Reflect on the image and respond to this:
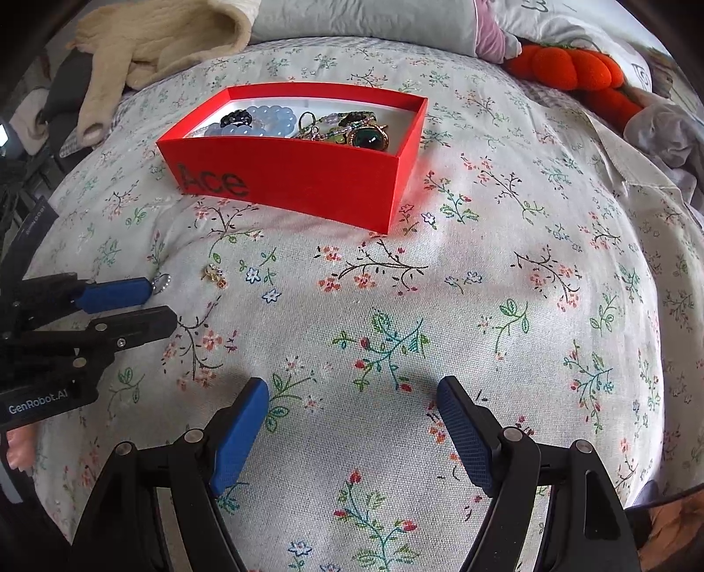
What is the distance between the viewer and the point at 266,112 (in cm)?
15.5

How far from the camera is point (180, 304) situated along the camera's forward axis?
136 millimetres

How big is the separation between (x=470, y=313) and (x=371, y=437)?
0.08 meters

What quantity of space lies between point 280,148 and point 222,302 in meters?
0.09

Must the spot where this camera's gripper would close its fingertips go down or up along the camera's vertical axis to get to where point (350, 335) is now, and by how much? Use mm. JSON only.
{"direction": "up", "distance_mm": 24}

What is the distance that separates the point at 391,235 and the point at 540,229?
0.12 m

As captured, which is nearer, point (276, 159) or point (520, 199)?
point (276, 159)

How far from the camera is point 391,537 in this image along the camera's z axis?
0.09 metres

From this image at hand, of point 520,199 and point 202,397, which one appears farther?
point 520,199

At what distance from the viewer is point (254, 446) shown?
10.2 cm

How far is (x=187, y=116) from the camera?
14.4 cm

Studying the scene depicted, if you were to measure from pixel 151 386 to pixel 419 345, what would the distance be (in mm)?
142

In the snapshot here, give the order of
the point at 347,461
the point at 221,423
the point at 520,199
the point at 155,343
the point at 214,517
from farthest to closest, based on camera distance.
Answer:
1. the point at 520,199
2. the point at 155,343
3. the point at 347,461
4. the point at 221,423
5. the point at 214,517

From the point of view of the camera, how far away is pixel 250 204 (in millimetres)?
170

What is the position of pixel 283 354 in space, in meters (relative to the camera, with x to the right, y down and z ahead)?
(-0.034, 0.021, 0.126)

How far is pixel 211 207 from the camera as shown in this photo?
16.7cm

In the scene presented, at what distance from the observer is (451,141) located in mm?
195

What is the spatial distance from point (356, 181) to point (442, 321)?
8.3cm

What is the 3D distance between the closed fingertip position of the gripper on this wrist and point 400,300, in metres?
0.05

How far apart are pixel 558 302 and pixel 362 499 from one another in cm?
15.0

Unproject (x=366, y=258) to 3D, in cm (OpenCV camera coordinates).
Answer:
(0.7, -2.9, 14.7)

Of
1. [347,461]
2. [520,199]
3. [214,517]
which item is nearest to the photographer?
[214,517]

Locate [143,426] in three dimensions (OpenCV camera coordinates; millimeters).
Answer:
(-109, 61, 100)

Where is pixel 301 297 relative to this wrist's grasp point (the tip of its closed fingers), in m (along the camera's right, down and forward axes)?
(-0.028, -0.043, 0.009)

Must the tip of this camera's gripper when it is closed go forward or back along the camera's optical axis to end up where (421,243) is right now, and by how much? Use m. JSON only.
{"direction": "forward", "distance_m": 0.022}

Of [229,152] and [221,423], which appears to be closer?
[221,423]

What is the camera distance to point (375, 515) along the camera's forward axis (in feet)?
0.30
